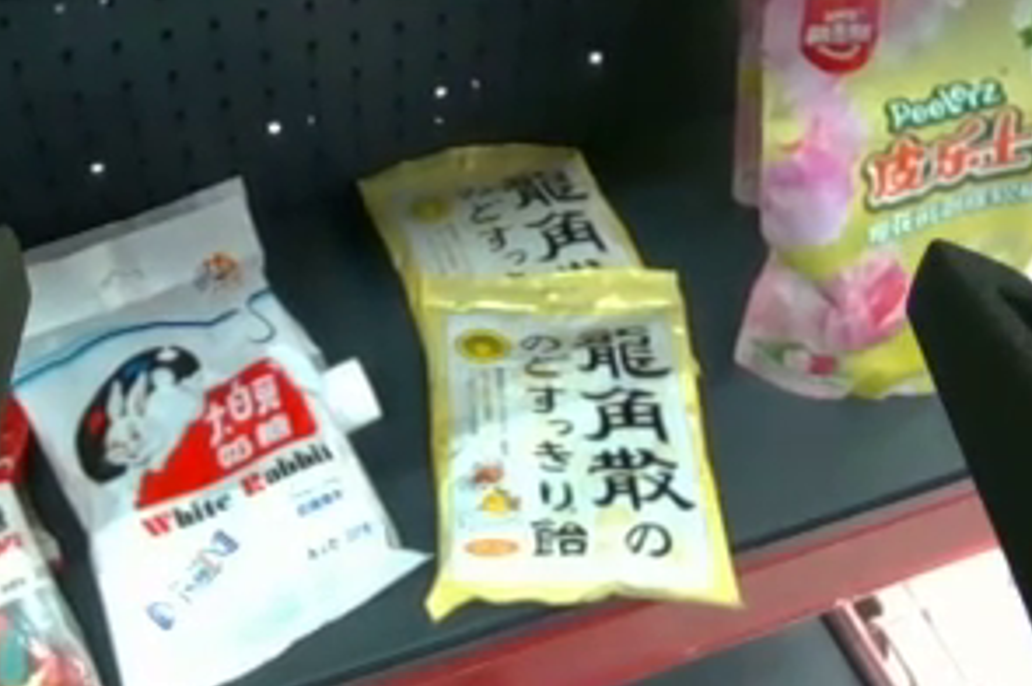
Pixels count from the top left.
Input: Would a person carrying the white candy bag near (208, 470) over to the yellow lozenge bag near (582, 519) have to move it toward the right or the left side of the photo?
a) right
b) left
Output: a)
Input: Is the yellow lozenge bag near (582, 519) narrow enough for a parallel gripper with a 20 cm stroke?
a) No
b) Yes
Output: b)
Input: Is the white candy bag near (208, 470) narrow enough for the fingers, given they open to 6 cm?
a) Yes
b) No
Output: b)
